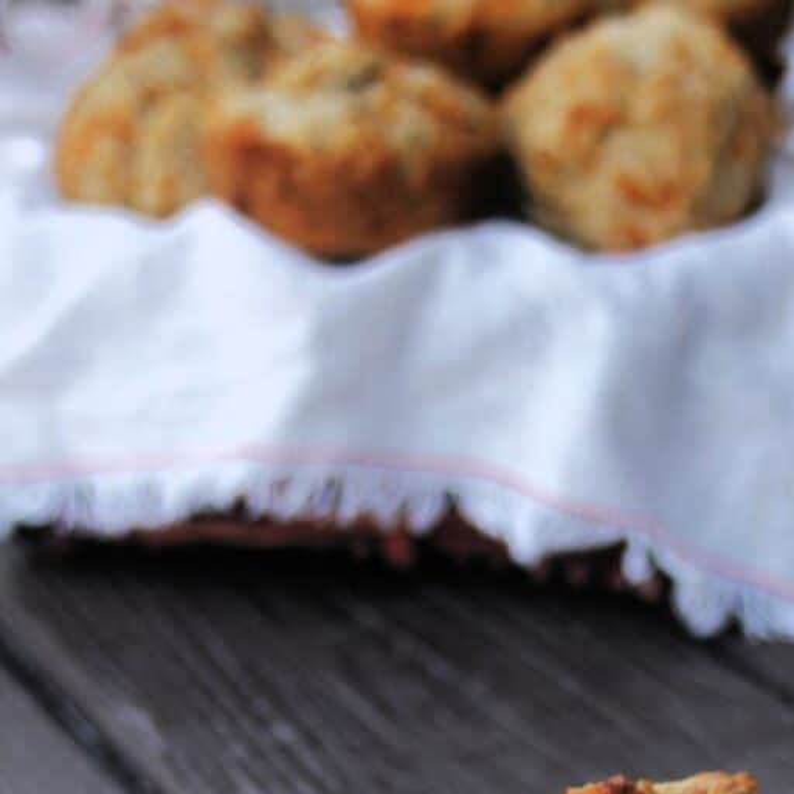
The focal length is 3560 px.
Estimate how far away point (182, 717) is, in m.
0.85
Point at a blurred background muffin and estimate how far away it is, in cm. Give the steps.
Location: (352, 148)
Edges: (207, 154), (495, 144)
Size in pixels = √((495 - 207)² + (154 - 144)²) = 288 px
Real size ≈ 7.5 cm
Depth = focal length · real size / size in pixels = 3560 · 7.5 / 288 = 92.7 cm
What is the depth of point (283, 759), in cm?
82.4
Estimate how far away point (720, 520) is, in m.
0.93
